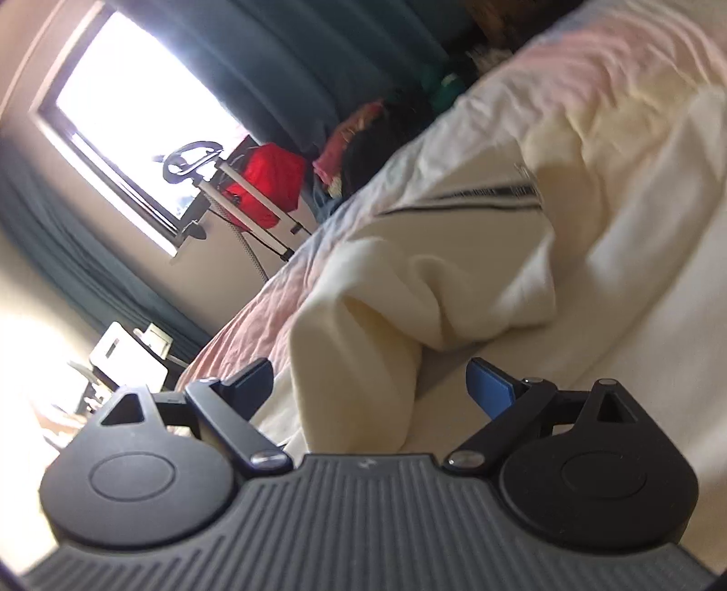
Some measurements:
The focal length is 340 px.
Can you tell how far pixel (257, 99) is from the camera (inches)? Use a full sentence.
The distance from the camera to pixel (257, 99) is 51.0 in.
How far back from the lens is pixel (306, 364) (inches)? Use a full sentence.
Pixel (306, 364) has a depth from the camera of 6.6 in.
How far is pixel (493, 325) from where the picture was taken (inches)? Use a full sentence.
From the viewpoint of this photo, pixel (493, 325) is 8.0 in away.
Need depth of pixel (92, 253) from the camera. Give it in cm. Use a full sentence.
From the viewpoint of this photo, pixel (92, 253) is 145.6 cm away.
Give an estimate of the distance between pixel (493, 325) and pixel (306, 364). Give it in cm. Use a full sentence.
From pixel (493, 325) to pixel (306, 364) it is 11.7 cm.
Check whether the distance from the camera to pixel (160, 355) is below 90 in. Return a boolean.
True
